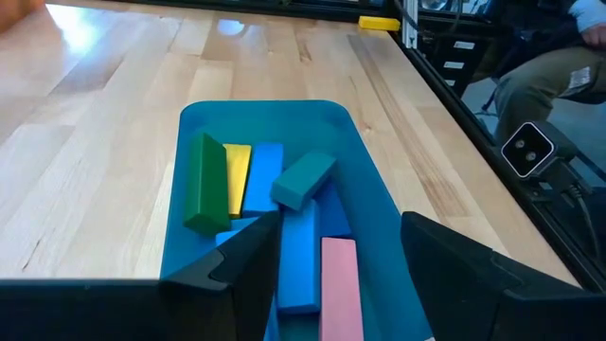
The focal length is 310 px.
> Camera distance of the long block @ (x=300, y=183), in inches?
8.4 inches
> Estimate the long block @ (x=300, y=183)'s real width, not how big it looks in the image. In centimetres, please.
2.5 centimetres
